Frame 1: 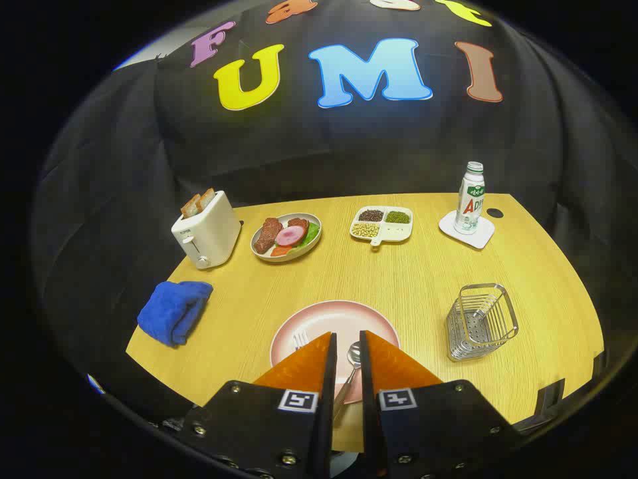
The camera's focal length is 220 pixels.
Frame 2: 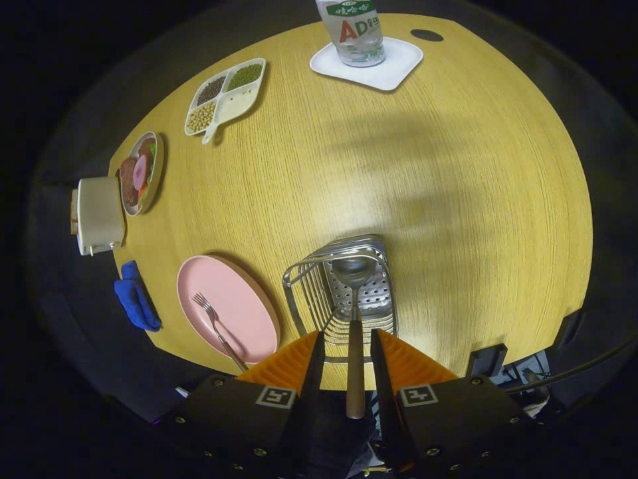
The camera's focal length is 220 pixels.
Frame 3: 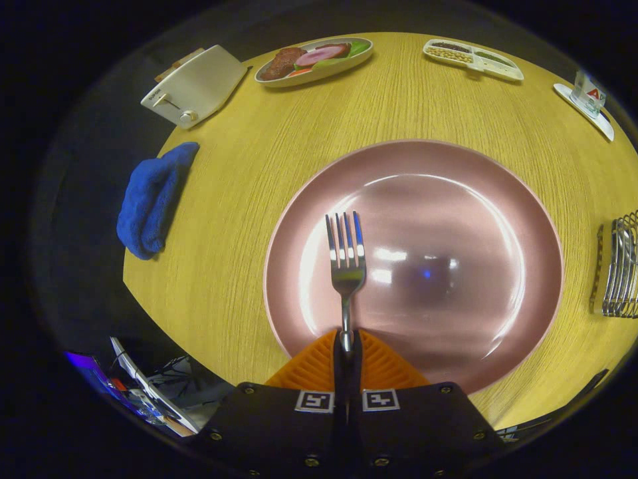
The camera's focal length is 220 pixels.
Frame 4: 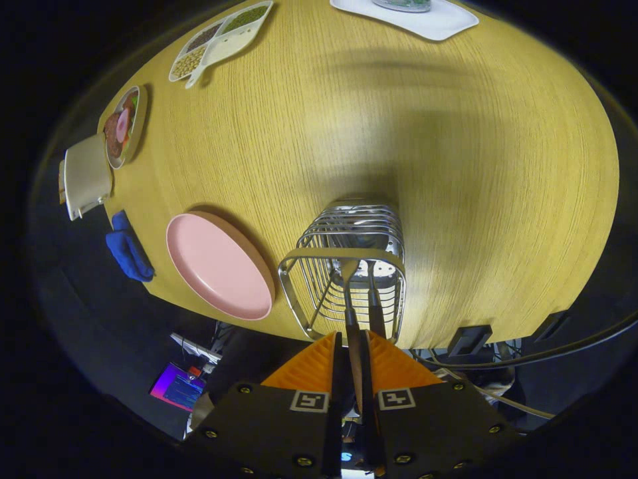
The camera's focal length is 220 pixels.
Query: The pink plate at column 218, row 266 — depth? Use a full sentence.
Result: From the lens, the pink plate at column 218, row 266 is about 12.4 inches away.
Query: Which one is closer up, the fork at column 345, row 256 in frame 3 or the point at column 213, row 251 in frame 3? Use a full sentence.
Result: In the depth comparison of the fork at column 345, row 256 in frame 3 and the point at column 213, row 251 in frame 3, the closer one is the fork at column 345, row 256 in frame 3.
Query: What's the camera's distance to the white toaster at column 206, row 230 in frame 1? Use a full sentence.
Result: The distance between the camera and the white toaster at column 206, row 230 in frame 1 comes out to 19.1 inches.
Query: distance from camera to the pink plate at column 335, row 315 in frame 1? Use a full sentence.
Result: The camera is separated from the pink plate at column 335, row 315 in frame 1 by 13.1 inches.
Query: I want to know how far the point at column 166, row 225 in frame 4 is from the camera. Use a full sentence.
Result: The z-distance from the camera to the point at column 166, row 225 in frame 4 is 12.8 inches.
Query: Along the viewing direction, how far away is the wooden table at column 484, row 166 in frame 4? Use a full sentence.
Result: The distance from the camera to the wooden table at column 484, row 166 in frame 4 is 5.6 inches.
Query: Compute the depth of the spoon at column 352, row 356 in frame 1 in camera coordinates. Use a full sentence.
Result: The spoon at column 352, row 356 in frame 1 is at a depth of 10.3 inches.
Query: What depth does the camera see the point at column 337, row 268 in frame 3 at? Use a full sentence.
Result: The point at column 337, row 268 in frame 3 sits 5.3 inches from the camera.
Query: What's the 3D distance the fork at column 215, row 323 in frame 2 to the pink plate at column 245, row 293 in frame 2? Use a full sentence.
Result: The distance of the fork at column 215, row 323 in frame 2 from the pink plate at column 245, row 293 in frame 2 is about 4.5 inches.
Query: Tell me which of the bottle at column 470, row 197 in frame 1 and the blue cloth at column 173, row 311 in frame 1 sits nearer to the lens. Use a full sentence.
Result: Between the blue cloth at column 173, row 311 in frame 1 and the bottle at column 470, row 197 in frame 1, the nearer to the camera turns out to be the blue cloth.
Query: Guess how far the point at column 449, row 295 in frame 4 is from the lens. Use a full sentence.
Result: The distance between the lens and the point at column 449, row 295 in frame 4 is 8.5 inches.
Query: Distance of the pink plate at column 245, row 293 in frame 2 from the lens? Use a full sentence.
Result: The distance between the lens and the pink plate at column 245, row 293 in frame 2 is 11.3 inches.
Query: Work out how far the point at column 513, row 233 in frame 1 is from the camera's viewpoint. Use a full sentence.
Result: From the lens, the point at column 513, row 233 in frame 1 is about 15.9 inches away.
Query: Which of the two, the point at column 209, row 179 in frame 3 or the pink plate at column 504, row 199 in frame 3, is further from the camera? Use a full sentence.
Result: Between the pink plate at column 504, row 199 in frame 3 and the point at column 209, row 179 in frame 3, the one that lies farther from the camera is the point at column 209, row 179 in frame 3.
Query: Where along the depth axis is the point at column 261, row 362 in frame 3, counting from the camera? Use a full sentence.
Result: Along the camera's viewing axis, the point at column 261, row 362 in frame 3 is 5.9 inches out.
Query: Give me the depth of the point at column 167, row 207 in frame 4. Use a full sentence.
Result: Relative to the camera, the point at column 167, row 207 in frame 4 sits at a depth of 11.8 inches.
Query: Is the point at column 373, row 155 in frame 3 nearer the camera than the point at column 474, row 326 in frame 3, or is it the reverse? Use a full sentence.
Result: In the comparison between the point at column 373, row 155 in frame 3 and the point at column 474, row 326 in frame 3, the closer to the camera is the point at column 474, row 326 in frame 3.
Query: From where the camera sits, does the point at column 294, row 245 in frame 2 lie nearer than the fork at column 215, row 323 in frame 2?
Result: Yes
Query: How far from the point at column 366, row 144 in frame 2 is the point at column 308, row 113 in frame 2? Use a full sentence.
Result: The direct distance between the point at column 308, row 113 in frame 2 and the point at column 366, row 144 in frame 2 works out to 3.7 inches.
